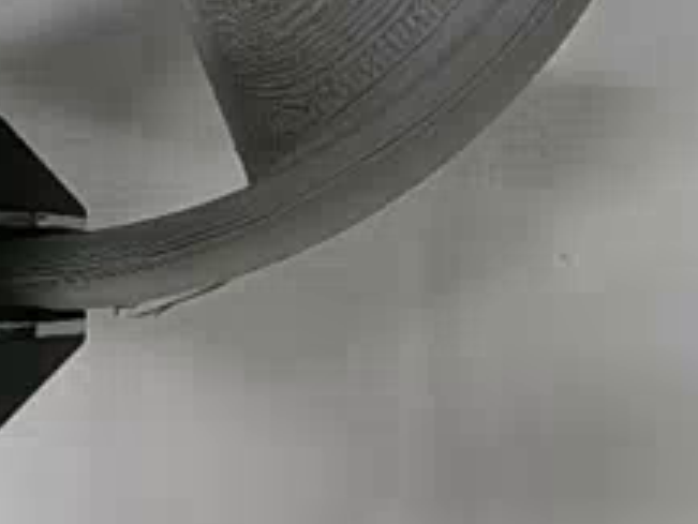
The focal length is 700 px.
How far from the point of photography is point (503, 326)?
24.8 centimetres

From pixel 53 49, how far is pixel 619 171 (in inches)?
8.20

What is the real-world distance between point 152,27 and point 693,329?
22.4 centimetres

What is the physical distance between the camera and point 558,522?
244mm

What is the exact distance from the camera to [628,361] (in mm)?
250

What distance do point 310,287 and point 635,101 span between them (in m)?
0.139

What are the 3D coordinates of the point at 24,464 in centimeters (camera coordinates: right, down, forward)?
(-11.1, 7.0, 23.8)

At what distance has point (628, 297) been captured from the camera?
0.825ft

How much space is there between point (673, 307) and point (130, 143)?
20.4 cm

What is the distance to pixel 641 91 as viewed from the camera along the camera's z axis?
0.257m

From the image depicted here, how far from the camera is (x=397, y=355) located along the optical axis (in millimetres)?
246

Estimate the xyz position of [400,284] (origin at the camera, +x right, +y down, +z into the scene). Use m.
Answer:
(0.018, 0.008, 0.248)

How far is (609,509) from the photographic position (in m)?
0.246

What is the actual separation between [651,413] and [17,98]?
0.829 ft

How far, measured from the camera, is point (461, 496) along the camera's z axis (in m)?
0.243

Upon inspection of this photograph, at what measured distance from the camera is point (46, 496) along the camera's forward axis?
0.779 ft

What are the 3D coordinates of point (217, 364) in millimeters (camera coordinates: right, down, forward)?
(-46, 36, 243)

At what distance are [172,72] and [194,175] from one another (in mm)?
38
